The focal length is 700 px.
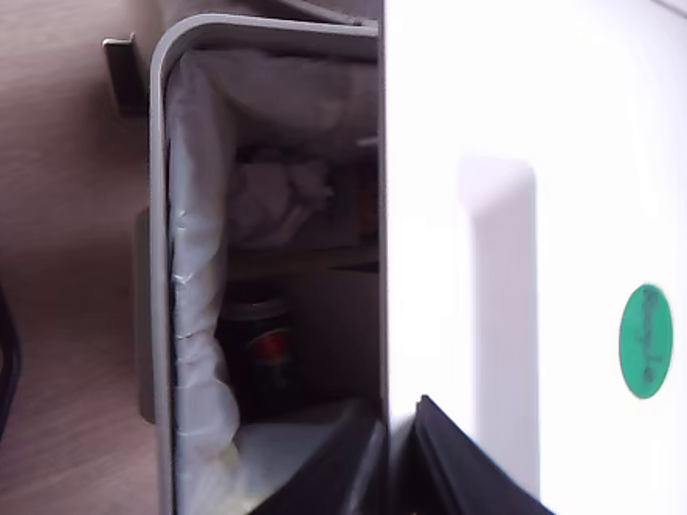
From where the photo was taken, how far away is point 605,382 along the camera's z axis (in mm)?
186

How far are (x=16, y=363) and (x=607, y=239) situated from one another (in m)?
0.84

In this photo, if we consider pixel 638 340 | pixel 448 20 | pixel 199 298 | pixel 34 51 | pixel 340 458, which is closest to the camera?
pixel 340 458

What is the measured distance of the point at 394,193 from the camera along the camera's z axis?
120 millimetres

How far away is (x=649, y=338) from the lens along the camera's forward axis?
199 mm

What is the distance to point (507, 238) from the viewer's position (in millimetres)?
160

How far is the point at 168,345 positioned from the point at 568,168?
17.6 centimetres

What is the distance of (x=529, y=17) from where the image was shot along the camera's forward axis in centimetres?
16.5

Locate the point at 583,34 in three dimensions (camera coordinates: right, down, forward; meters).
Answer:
(0.061, -0.057, 0.178)

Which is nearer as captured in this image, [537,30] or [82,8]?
[537,30]

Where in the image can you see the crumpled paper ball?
[276, 191]

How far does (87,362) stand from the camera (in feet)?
3.02

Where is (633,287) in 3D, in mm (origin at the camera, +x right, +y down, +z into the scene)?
(81, 8, 193)

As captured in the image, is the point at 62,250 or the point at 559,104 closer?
the point at 559,104

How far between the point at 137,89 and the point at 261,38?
651 mm

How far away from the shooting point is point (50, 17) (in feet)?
2.99

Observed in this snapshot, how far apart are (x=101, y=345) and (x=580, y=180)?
84.3 cm

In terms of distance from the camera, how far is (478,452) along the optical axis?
10.3 cm
